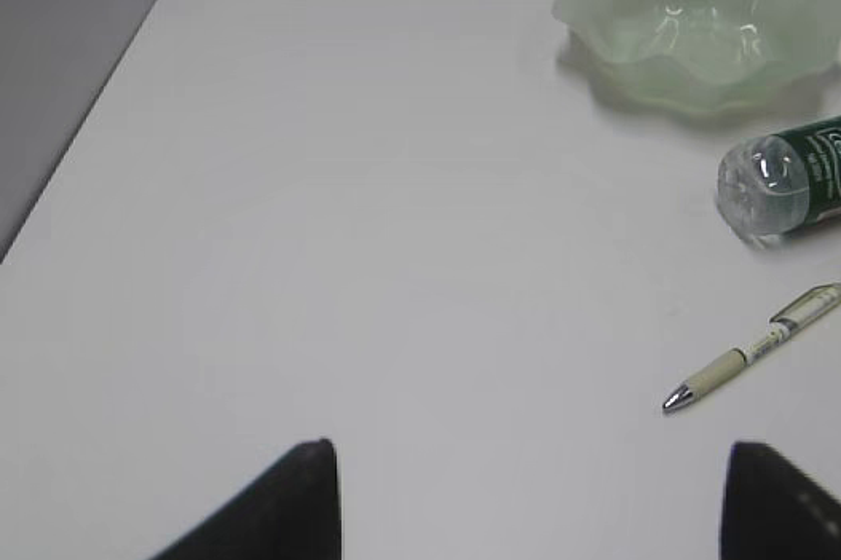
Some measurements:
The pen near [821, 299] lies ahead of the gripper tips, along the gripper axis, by 31 cm.
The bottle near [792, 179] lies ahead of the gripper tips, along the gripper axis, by 34 cm.
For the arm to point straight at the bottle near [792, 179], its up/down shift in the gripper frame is 3 cm down.
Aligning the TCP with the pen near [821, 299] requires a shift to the right.
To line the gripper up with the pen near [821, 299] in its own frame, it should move 17 cm right and 9 cm down.
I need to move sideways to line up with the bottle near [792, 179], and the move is 16 cm right.
